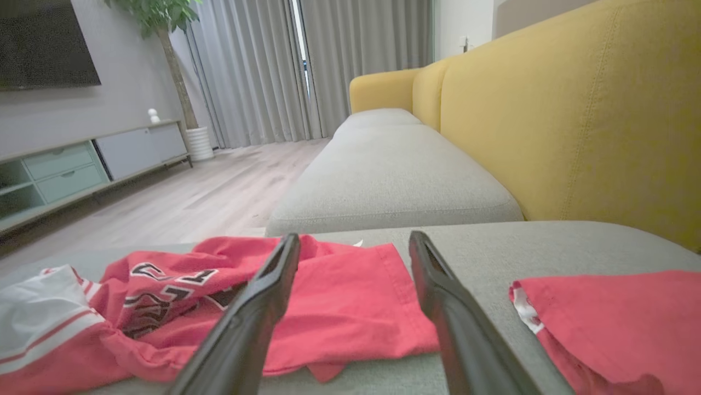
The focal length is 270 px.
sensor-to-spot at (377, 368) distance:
0.20 m
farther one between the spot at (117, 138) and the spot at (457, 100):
The spot at (117, 138)
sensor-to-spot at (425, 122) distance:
1.72 m
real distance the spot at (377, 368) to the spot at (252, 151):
3.42 m
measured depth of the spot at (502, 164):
0.67 m
